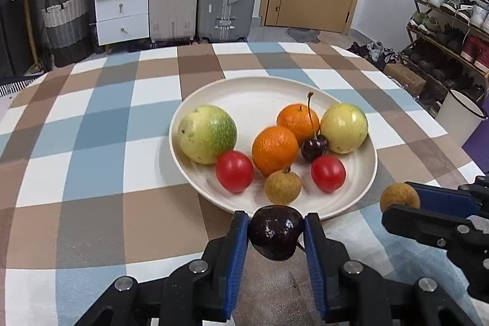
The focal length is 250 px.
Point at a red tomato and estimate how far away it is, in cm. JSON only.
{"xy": [233, 168], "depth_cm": 19.2}
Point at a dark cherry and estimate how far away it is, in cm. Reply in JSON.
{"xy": [274, 227], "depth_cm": 11.7}
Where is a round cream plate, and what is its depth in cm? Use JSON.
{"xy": [254, 100], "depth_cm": 30.6}
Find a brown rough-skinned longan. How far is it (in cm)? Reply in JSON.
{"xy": [403, 194], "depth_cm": 14.2}
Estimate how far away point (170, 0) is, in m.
1.340
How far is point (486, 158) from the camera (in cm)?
106.6
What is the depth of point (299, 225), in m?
0.123
